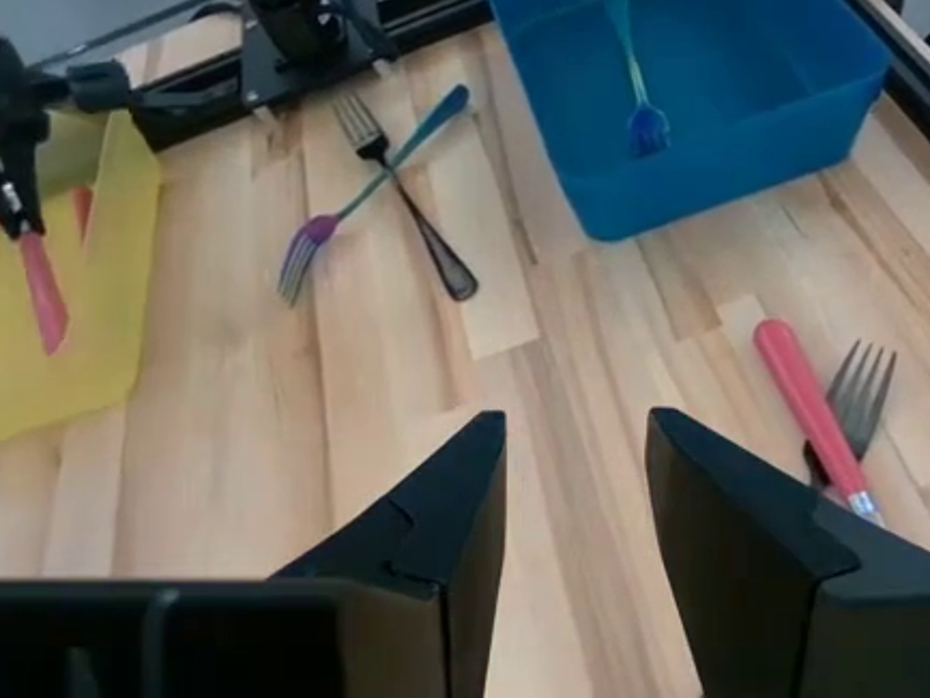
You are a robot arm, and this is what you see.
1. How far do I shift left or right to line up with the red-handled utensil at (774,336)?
4.7 in to the right
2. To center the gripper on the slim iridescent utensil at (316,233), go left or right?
Left
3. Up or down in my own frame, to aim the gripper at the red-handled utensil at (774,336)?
Down
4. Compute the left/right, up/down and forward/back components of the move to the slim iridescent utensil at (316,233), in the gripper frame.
5.8 in to the left, 2.3 in down, 14.4 in forward
